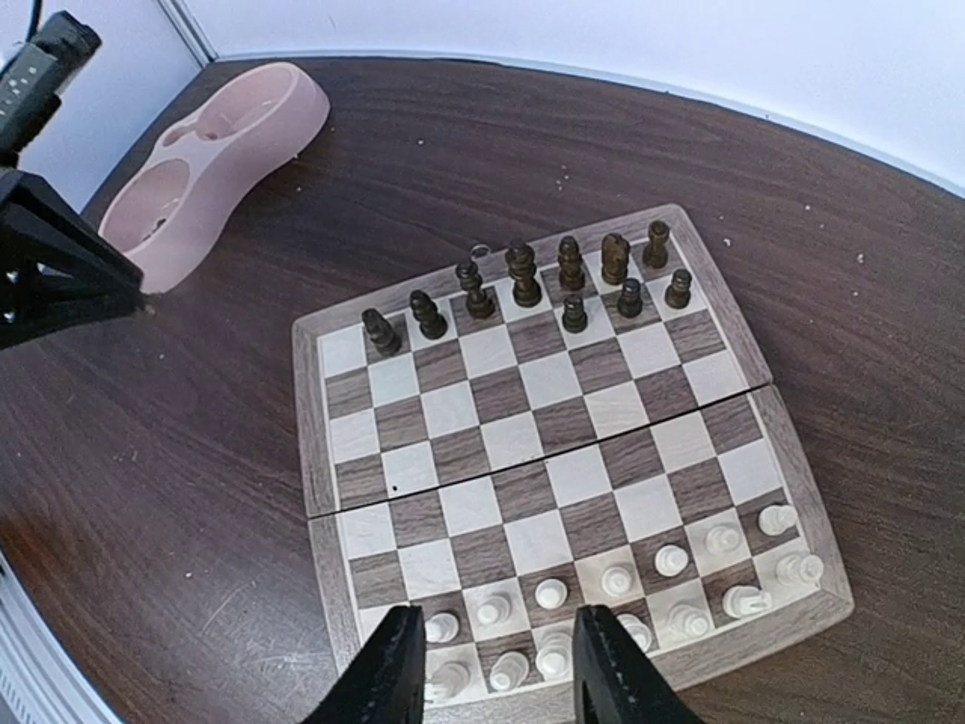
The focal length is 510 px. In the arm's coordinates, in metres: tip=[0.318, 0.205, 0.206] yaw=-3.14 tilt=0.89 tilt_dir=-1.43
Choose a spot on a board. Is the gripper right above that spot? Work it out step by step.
Board: pixel (594, 490)
Where the gripper would land: (553, 610)
Offset right in the image ~ 0.024 m
Offset up in the image ~ 0.063 m
Image right, in the arm's axes = (cos(yaw), sin(yaw)) = (cos(-3.14), sin(-3.14)) = (-1.000, -0.002)
Image up, in the arm's axes = (-sin(yaw), cos(yaw)) = (0.002, -1.000)
Move = offset right * image right + offset up * image up = 0.024 * (-1.000, -0.002) + 0.063 * (0.002, -1.000) = (-0.024, -0.063) m
New position = tip + move = (0.318, 0.205) + (-0.024, -0.063) = (0.294, 0.142) m
Length of the move = sqrt((-0.024)**2 + (-0.063)**2) = 0.067 m
Lined up (within 0.02 m)? 0.067 >= 0.02, so no
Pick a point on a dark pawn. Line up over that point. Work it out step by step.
Dark pawn: pixel (380, 331)
Where the gripper would land: (553, 610)
Offset right in the image ~ -0.091 m
Offset up in the image ~ 0.156 m
Image right, in the arm's axes = (cos(yaw), sin(yaw)) = (cos(-3.14), sin(-3.14)) = (-1.000, -0.002)
Image up, in the arm's axes = (-sin(yaw), cos(yaw)) = (0.002, -1.000)
Move = offset right * image right + offset up * image up = -0.091 * (-1.000, -0.002) + 0.156 * (0.002, -1.000) = (0.091, -0.156) m
New position = tip + move = (0.318, 0.205) + (0.091, -0.156) = (0.409, 0.049) m
Length of the move = sqrt(0.091**2 + (-0.156)**2) = 0.181 m
Lined up before moving (within 0.02 m)? 0.181 >= 0.02, so no
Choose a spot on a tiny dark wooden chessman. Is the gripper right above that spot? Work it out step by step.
Tiny dark wooden chessman: pixel (679, 293)
Where the gripper would land: (553, 610)
Offset right in the image ~ 0.085 m
Offset up in the image ~ 0.171 m
Image right, in the arm's axes = (cos(yaw), sin(yaw)) = (cos(-3.14), sin(-3.14)) = (-1.000, -0.002)
Image up, in the arm's axes = (-sin(yaw), cos(yaw)) = (0.002, -1.000)
Move = offset right * image right + offset up * image up = 0.085 * (-1.000, -0.002) + 0.171 * (0.002, -1.000) = (-0.085, -0.171) m
New position = tip + move = (0.318, 0.205) + (-0.085, -0.171) = (0.233, 0.034) m
Length of the move = sqrt((-0.085)**2 + (-0.171)**2) = 0.191 m
Lined up (within 0.02 m)? 0.191 >= 0.02, so no
